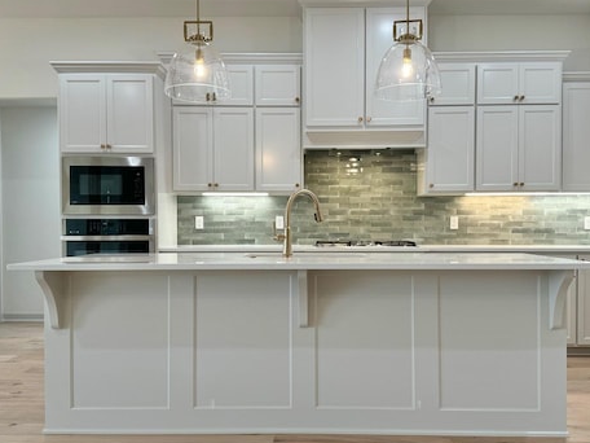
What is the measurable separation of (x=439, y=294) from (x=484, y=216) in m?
2.64

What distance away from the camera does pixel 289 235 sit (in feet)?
10.1

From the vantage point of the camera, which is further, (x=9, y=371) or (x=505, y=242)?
(x=505, y=242)

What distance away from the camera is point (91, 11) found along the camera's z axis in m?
5.16

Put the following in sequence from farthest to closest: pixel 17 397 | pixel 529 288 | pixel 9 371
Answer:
1. pixel 9 371
2. pixel 17 397
3. pixel 529 288

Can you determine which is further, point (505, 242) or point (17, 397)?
point (505, 242)

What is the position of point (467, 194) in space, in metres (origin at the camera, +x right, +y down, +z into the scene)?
(1.56, -0.24, 5.05)

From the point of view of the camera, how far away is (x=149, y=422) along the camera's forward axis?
2893mm

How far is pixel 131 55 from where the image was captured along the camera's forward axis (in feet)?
17.3

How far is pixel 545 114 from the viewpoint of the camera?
486 cm

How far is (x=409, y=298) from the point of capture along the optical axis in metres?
2.86

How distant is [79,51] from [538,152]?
168 inches

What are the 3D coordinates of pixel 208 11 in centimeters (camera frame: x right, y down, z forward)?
(-78, -190, 515)

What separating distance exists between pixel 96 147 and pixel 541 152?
3812 mm

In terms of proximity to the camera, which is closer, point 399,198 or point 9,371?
point 9,371

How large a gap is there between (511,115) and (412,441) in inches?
126

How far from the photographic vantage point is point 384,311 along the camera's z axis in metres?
2.86

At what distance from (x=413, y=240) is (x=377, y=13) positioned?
6.71ft

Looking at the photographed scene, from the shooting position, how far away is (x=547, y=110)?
4.86 meters

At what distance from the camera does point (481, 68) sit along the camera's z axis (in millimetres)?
4890

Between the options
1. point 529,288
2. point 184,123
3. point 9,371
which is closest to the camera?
point 529,288

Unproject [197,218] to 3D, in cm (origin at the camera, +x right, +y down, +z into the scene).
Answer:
(-93, -3, 538)

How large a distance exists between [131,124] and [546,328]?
3.54m
